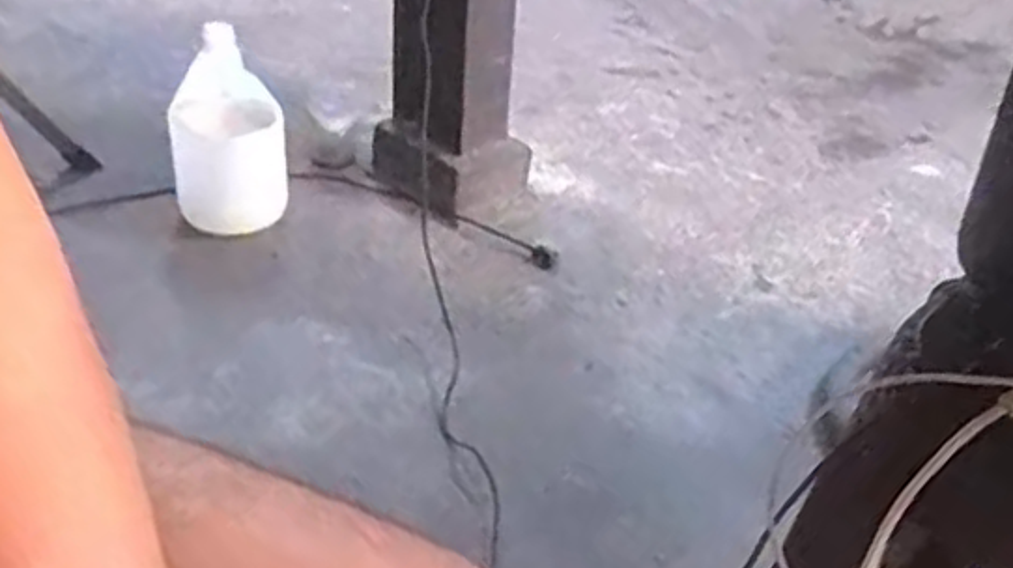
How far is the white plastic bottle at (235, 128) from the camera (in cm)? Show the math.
Edges: (213, 21), (239, 235)
Physical size ≈ 31.8 cm
Size in the image = √((239 − 213)² + (235 − 21)²) = 216 px
Focal length ≈ 1050 px
Depth = focal length × physical size / size in the image = 1050 × 31.8 / 216 = 154.6 cm
